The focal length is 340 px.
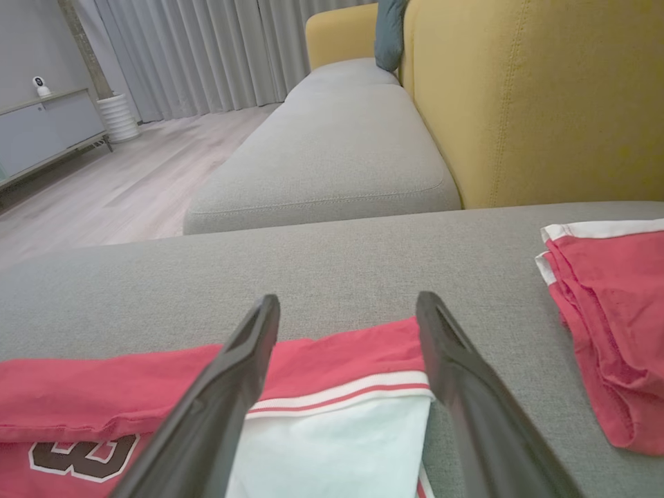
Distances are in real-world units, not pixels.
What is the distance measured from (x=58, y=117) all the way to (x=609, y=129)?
10.198ft

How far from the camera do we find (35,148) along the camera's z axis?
7.373ft

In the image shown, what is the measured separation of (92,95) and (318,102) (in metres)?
2.68

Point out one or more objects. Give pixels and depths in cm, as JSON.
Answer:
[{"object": "garment", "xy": [107, 401], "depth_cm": 24.6}]

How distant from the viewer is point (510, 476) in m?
0.05

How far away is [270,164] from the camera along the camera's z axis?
0.76m

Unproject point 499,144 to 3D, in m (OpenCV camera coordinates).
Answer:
(0.255, -0.158, 0.522)

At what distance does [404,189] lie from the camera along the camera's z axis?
629 millimetres

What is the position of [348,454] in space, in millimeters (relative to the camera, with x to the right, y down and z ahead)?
(10, 119, 188)

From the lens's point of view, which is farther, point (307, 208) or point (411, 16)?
point (411, 16)

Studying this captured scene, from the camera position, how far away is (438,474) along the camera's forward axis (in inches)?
7.26

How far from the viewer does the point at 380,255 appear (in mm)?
371

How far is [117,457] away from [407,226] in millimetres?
362

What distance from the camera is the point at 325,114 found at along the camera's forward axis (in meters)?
1.10

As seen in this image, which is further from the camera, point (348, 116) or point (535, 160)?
point (348, 116)

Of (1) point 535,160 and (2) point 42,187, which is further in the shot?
(2) point 42,187

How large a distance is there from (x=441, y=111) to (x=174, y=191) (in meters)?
1.48

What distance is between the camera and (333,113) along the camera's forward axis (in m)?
1.10
